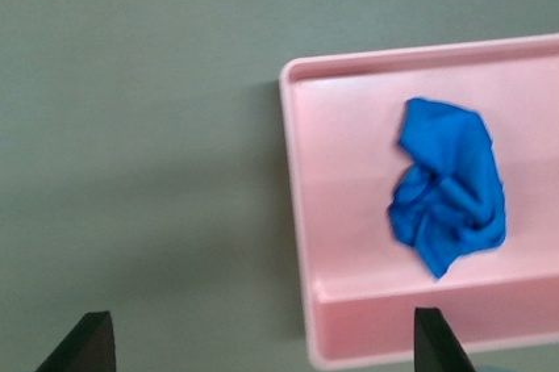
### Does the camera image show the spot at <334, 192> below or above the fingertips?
above

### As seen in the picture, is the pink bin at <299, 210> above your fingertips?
yes

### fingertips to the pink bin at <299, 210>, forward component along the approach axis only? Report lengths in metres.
0.232 metres

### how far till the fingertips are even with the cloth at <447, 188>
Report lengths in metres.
0.273 metres

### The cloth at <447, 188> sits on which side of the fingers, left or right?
right

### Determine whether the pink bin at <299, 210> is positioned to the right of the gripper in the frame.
yes

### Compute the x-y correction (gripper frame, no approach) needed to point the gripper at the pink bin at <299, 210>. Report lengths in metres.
0.014 metres right and 0.028 metres down

